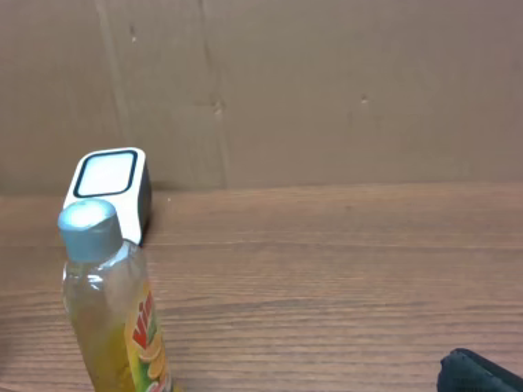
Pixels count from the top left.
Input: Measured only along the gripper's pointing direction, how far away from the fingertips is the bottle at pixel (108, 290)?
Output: 0.128 m.
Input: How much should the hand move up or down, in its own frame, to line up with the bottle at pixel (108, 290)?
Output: 0.071 m down.
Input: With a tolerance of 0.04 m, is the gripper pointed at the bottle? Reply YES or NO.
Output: NO.
